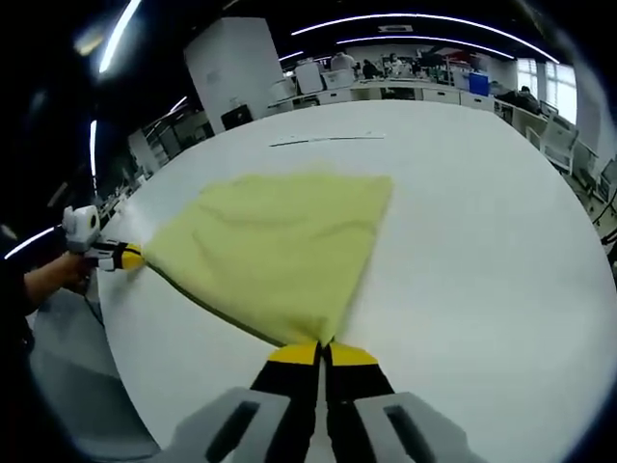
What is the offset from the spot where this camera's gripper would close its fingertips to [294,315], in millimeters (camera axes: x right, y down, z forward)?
(-28, -9, 3)

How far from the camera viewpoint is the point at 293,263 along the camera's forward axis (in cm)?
16.5

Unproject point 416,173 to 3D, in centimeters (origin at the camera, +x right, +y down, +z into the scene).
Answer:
(13.2, -10.0, 23.9)

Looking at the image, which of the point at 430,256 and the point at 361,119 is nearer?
the point at 430,256

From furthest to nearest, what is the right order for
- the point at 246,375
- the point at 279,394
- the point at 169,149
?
the point at 169,149 > the point at 246,375 > the point at 279,394

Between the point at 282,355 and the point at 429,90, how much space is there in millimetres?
2310

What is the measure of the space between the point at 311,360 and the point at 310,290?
0.061m

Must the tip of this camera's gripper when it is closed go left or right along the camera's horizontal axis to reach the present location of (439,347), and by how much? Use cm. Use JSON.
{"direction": "right", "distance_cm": 6.6}

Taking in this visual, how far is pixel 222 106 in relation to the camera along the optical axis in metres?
2.186

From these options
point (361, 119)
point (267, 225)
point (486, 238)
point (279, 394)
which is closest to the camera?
point (279, 394)

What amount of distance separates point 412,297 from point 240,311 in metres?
0.130

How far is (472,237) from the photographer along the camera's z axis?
0.150 metres

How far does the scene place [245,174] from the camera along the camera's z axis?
14.89 inches

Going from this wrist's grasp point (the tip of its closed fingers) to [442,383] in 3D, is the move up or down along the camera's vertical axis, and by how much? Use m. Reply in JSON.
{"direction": "down", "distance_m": 0.027}

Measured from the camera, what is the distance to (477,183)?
19.8 cm

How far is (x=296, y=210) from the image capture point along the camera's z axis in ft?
0.713

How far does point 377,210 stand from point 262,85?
10.585ft

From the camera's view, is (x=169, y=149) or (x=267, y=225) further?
(x=169, y=149)

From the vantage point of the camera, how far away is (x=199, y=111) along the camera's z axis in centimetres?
235.7

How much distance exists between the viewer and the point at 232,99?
2.044m

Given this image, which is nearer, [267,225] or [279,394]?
[279,394]

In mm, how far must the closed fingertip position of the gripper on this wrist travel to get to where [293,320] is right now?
29

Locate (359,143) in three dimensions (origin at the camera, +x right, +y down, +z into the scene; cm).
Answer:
(7.8, -20.2, 35.2)

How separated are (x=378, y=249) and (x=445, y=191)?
4.92 inches

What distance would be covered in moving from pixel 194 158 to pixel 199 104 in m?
2.708

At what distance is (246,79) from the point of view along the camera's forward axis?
1993mm

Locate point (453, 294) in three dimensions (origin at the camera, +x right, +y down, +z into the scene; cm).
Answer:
(9.9, 3.5, 12.3)
